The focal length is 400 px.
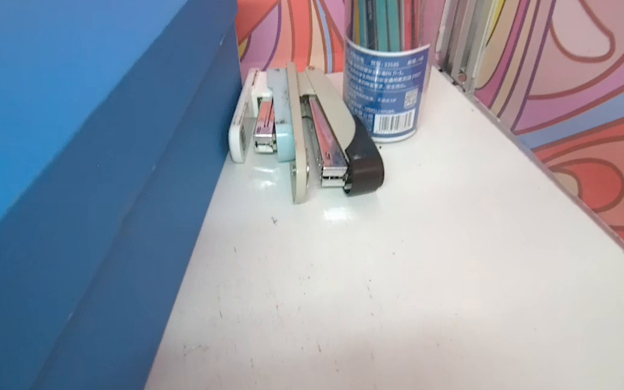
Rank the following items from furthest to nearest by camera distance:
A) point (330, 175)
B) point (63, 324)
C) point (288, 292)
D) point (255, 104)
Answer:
point (255, 104), point (330, 175), point (288, 292), point (63, 324)

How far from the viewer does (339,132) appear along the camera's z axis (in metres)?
0.300

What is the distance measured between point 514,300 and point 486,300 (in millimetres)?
16

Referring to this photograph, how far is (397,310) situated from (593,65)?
258mm

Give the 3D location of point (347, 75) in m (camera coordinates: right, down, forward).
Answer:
(0.028, -0.089, 0.322)

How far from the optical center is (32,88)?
144mm

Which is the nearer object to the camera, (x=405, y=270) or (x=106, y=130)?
(x=106, y=130)

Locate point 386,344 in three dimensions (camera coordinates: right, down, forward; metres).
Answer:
(0.038, 0.071, 0.206)

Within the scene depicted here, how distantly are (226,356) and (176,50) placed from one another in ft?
0.470

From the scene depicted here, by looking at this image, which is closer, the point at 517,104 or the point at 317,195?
the point at 317,195

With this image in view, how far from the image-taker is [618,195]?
321 millimetres

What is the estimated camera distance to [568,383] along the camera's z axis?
0.193 meters

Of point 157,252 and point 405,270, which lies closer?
point 157,252

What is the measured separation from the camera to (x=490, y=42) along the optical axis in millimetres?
438

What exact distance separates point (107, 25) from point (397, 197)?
20.0cm

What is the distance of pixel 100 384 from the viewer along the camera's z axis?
15.1 cm

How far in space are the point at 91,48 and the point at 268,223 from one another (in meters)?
0.140

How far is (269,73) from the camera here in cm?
36.5

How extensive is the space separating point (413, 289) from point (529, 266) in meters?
0.077

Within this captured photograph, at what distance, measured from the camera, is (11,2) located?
0.685 ft

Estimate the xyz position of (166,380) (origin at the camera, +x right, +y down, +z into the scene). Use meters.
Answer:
(-0.069, 0.082, 0.192)

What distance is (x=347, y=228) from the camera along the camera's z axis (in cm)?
26.7

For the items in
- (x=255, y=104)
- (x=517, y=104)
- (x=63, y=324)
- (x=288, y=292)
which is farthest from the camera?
(x=517, y=104)
